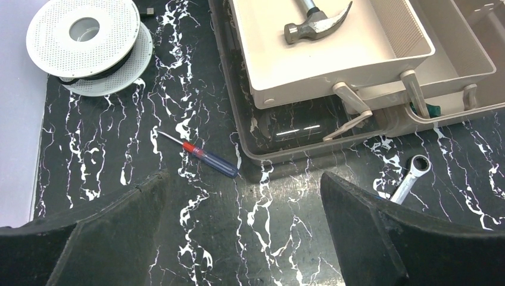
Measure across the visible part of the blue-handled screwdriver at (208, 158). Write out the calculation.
Actual span: about 16.4 cm
Opposite edges: (156, 130), (237, 174)
Apparent span = sqrt((237 - 156)^2 + (174 - 130)^2) = 92 px
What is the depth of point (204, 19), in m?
0.534
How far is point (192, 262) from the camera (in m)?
0.392
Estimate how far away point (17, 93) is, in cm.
45.3
